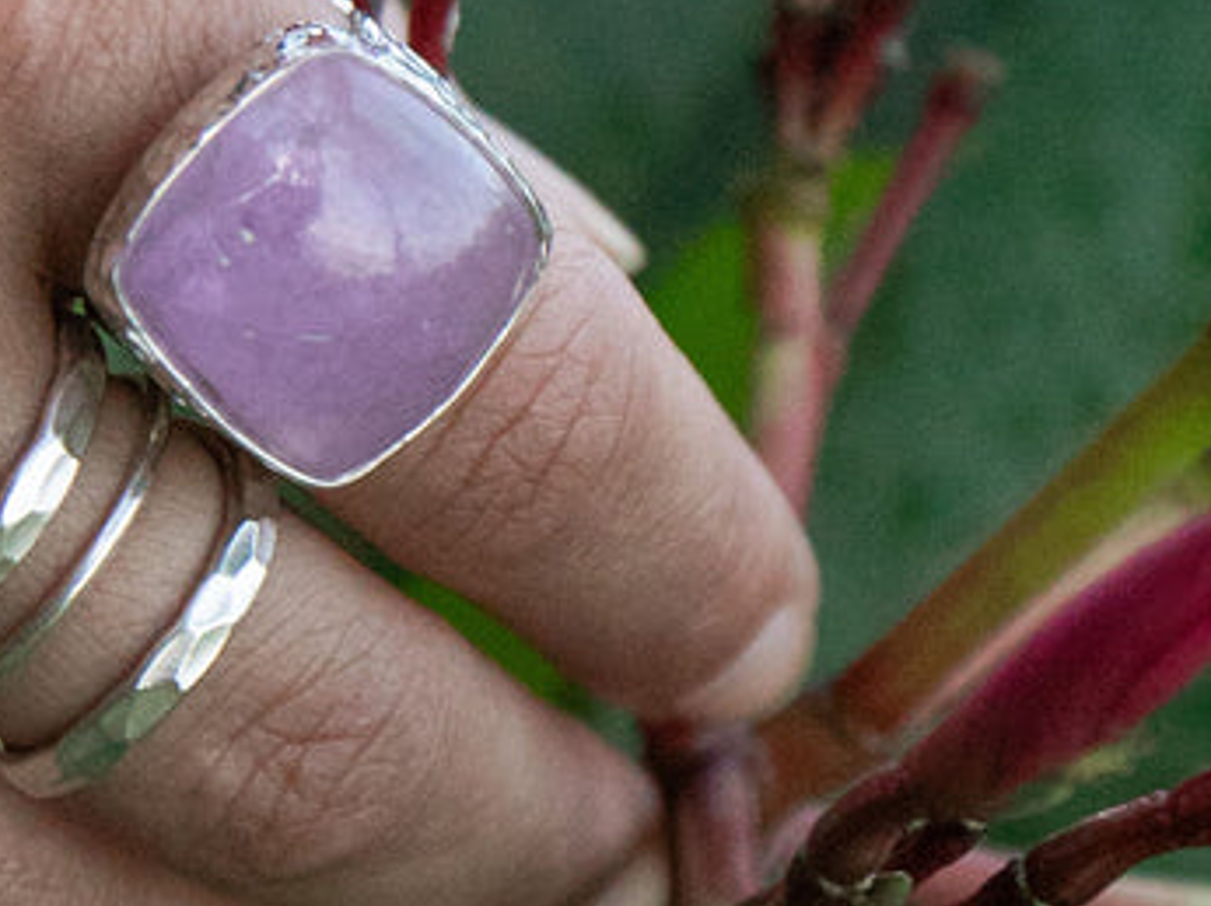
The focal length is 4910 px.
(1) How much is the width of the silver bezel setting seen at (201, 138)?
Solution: 20 mm
